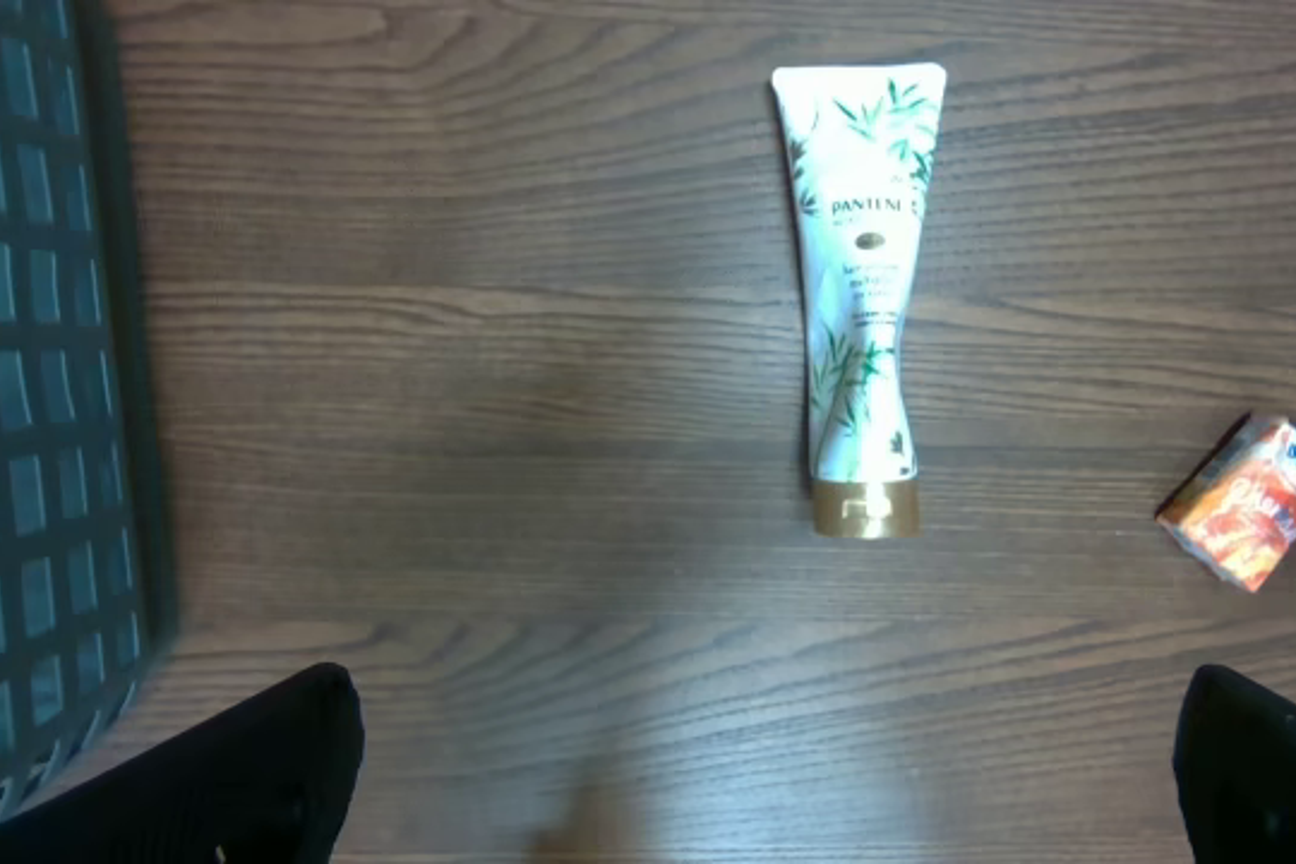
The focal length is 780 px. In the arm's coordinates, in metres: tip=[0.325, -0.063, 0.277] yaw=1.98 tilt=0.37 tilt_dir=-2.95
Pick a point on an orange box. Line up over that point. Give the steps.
Orange box: at (1270, 478)
Where the gripper would land: (699, 449)
Gap right in the picture ≈ 0.265 m
Gap up in the picture ≈ -0.008 m
Picture right, in the arm's axes = (cos(yaw), sin(yaw)) = (cos(1.98), sin(1.98)) = (-0.398, 0.917)
Picture up, in the arm's axes = (-sin(yaw), cos(yaw)) = (-0.917, -0.398)
Move = gap right · picture right + gap up · picture up = 0.265 · (-0.398, 0.917) + (-0.008) · (-0.917, -0.398) = (-0.098, 0.246) m
Target = tip + move = (0.325, -0.063) + (-0.098, 0.246) = (0.227, 0.183) m
Length of the move = √((-0.098)² + 0.246²) = 0.265 m
Already lined up (within 0.02 m)? 0.265 ≥ 0.02, so no
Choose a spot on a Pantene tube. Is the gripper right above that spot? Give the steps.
Pantene tube: at (860, 109)
Where the gripper would land: (699, 449)
Gap right in the picture ≈ 0.069 m
Gap up in the picture ≈ 0.154 m
Picture right, in the arm's axes = (cos(yaw), sin(yaw)) = (cos(1.98), sin(1.98)) = (-0.398, 0.917)
Picture up, in the arm's axes = (-sin(yaw), cos(yaw)) = (-0.917, -0.398)
Move = gap right · picture right + gap up · picture up = 0.069 · (-0.398, 0.917) + 0.154 · (-0.917, -0.398) = (-0.169, 0.002) m
Target = tip + move = (0.325, -0.063) + (-0.169, 0.002) = (0.156, -0.061) m
Length of the move = √((-0.169)² + 0.002²) = 0.169 m
Lined up (within 0.02 m)? 0.169 ≥ 0.02, so no
